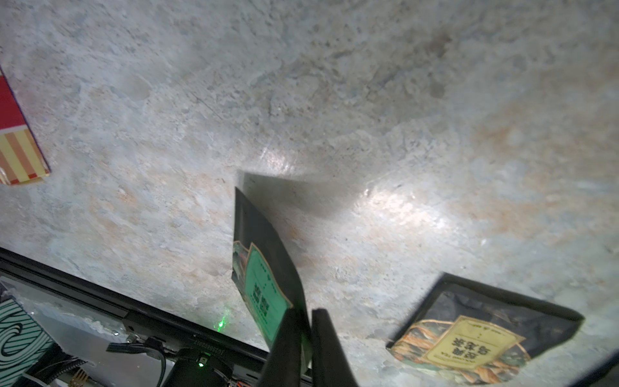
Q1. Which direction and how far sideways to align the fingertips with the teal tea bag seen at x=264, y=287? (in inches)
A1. Should be 0.8 in left.

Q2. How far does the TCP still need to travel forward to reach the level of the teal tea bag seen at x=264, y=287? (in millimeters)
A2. Roughly 13 mm.

